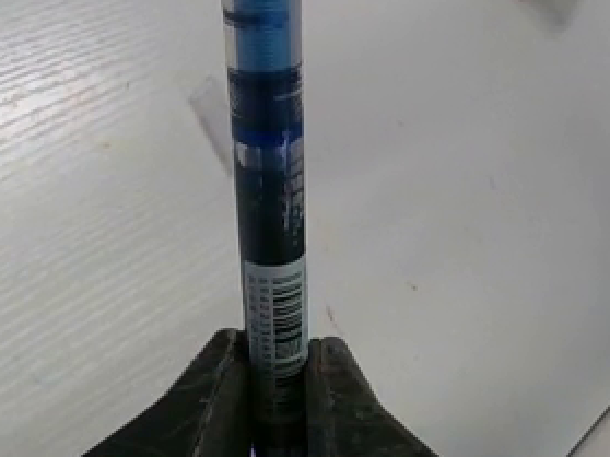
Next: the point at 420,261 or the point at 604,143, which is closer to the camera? point at 420,261
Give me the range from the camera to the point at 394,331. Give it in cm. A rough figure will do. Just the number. 41
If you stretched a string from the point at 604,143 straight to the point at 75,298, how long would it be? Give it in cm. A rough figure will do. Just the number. 35
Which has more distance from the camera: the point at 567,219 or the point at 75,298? point at 567,219
